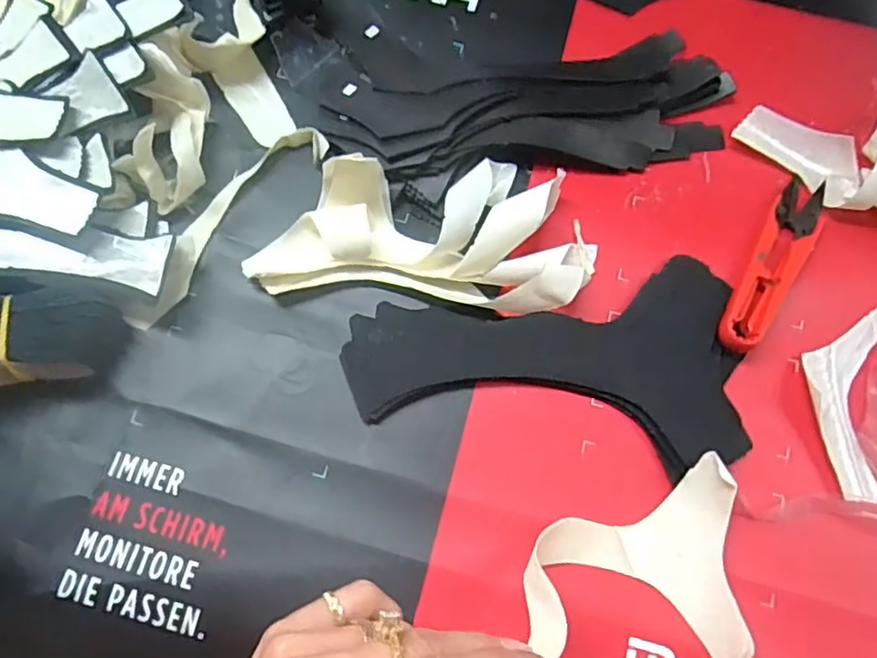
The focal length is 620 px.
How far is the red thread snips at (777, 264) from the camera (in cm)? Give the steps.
Edge pixels: (823, 184), (738, 352)
Real size ≈ 9.9 cm
Apparent size = √((823 − 738)² + (352 − 184)²) = 188 px
Depth = focal length × real size ÷ apparent size = 620 × 9.9 ÷ 188 = 32.6 cm
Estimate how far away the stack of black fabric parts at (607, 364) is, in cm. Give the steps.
Edge pixels: (361, 418), (740, 356)
Real size ≈ 19.2 cm
Apparent size = √((740 − 361)² + (418 − 356)²) = 384 px
Depth = focal length × real size ÷ apparent size = 620 × 19.2 ÷ 384 = 31.0 cm
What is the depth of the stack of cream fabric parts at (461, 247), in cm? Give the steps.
Edge pixels: (261, 250), (591, 277)
Real size ≈ 17.1 cm
Apparent size = √((591 − 261)² + (277 − 250)²) = 331 px
Depth = focal length × real size ÷ apparent size = 620 × 17.1 ÷ 331 = 32.0 cm
